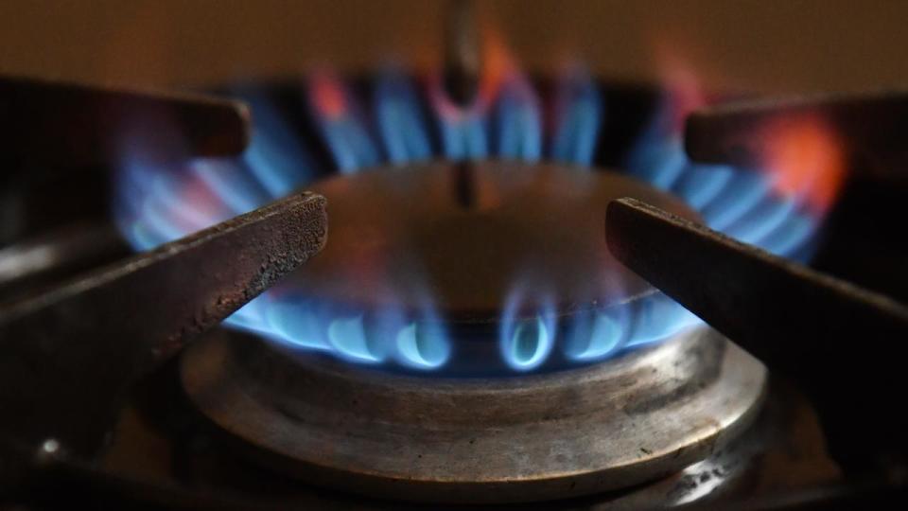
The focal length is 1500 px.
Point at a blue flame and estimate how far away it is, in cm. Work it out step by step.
Location: (461, 139)
Edges: (115, 201), (815, 229)
Size in the image = sqrt((815 - 115)^2 + (229 - 201)^2) = 701 px
Physical size: about 14.2 cm
Distance from the camera = focal length * physical size / size in the image = 1500 * 14.2 / 701 = 30.4 cm
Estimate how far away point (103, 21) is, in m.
0.377
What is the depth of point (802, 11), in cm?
38.1
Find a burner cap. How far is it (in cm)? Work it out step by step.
Location: (472, 237)
Edges: (293, 274), (693, 218)
Size in the image = sqrt((693 - 293)^2 + (274 - 218)^2) = 404 px
Physical size: about 6.8 cm
Distance from the camera = focal length * physical size / size in the image = 1500 * 6.8 / 404 = 25.2 cm
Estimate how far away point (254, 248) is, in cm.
22.4
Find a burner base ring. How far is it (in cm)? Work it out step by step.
Location: (479, 417)
Edges: (190, 398), (753, 417)
Size in the image = sqrt((753 - 190)^2 + (417 - 398)^2) = 563 px
Physical size: about 8.7 cm
Distance from the camera = focal length * physical size / size in the image = 1500 * 8.7 / 563 = 23.2 cm
